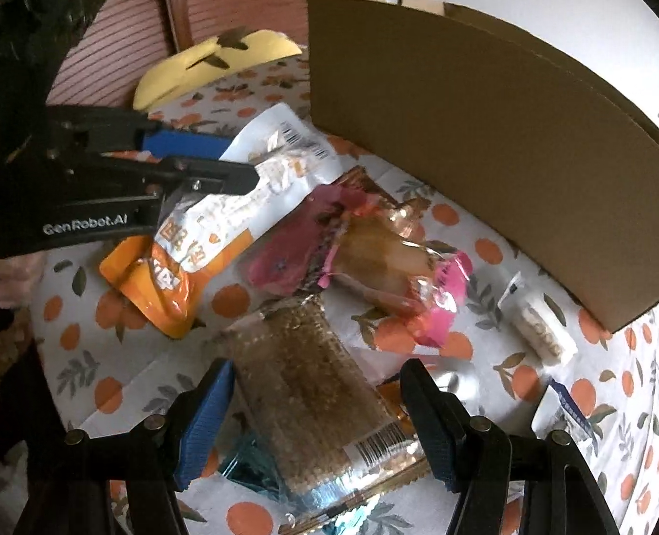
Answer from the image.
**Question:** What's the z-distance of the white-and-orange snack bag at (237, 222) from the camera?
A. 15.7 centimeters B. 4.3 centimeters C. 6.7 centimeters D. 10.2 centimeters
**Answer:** A

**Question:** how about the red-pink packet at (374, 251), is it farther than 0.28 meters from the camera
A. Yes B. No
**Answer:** B

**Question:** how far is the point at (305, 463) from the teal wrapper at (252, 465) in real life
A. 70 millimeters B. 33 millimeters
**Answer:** B

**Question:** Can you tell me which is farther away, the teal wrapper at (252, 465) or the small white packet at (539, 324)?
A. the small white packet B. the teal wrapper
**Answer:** A

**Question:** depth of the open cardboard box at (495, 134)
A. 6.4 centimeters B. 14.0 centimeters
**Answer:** B

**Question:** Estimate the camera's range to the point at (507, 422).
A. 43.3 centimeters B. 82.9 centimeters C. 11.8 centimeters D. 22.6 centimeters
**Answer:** C

